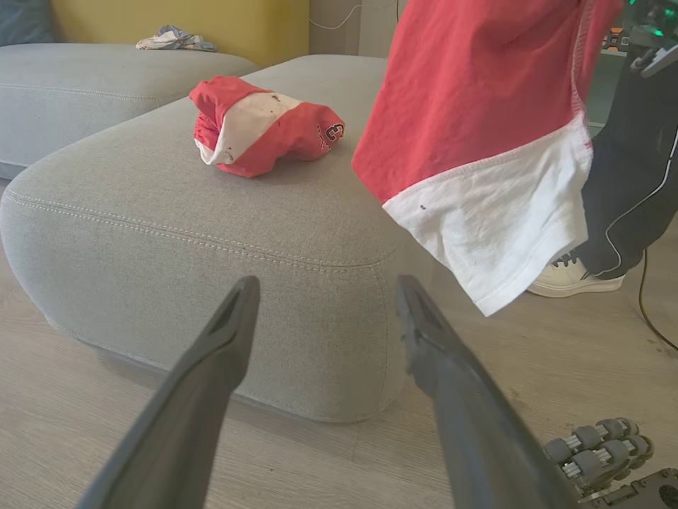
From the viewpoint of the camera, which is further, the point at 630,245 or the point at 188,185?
the point at 630,245

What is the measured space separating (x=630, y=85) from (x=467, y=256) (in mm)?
609

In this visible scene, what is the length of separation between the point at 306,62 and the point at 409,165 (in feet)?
2.882

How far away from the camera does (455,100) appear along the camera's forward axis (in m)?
0.208

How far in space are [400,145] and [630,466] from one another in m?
0.417

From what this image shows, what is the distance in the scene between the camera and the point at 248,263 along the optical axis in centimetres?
33.9

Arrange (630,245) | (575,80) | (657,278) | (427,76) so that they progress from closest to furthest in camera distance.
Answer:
(575,80) → (427,76) → (630,245) → (657,278)

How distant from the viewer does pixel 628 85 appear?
0.582 metres

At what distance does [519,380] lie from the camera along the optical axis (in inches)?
24.76

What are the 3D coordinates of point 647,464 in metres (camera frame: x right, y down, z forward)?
(0.477, 0.325, 0.518)

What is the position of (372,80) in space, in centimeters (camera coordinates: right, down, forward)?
(7.6, -39.8, 77.9)

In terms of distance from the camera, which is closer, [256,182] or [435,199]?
[435,199]

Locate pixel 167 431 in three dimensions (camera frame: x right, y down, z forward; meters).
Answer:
(-0.030, 0.031, 0.061)

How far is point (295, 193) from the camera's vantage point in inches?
14.74

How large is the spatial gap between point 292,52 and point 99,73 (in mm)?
667

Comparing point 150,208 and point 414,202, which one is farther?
point 150,208

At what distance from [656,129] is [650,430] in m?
0.510

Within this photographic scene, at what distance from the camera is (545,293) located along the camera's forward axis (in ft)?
2.575

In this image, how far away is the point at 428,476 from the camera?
49.4 centimetres

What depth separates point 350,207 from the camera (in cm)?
36.7

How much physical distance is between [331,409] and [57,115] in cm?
92.9

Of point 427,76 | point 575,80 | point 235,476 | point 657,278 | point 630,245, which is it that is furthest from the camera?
point 657,278

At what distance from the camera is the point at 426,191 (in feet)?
0.807
